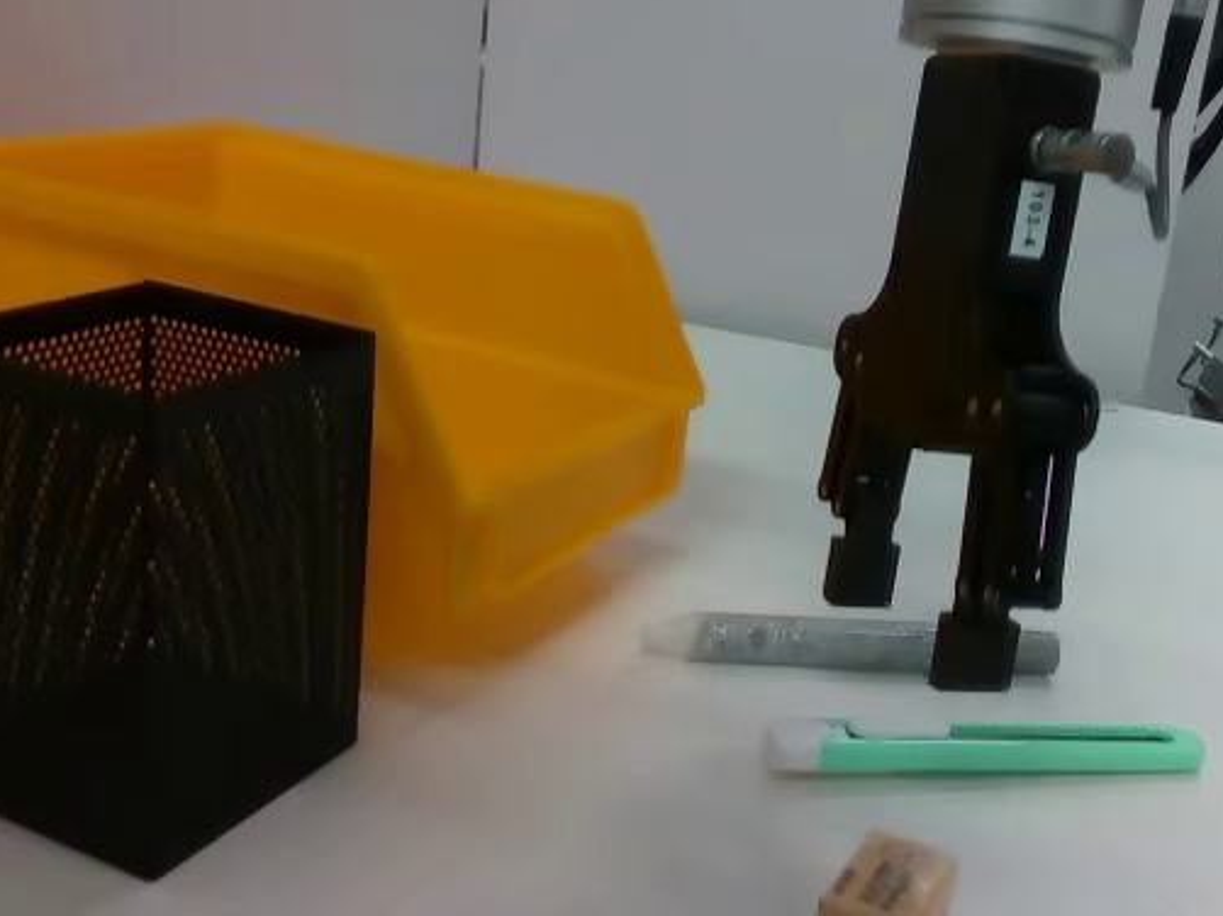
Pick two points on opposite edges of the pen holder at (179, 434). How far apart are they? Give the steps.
Physical span ≈ 13.9 cm
Opposite edges: (181, 291), (181, 861)
Apparent span = 861 - 291 = 570 px
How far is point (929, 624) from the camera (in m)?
0.463
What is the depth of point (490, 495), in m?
0.392
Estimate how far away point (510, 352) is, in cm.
52.8
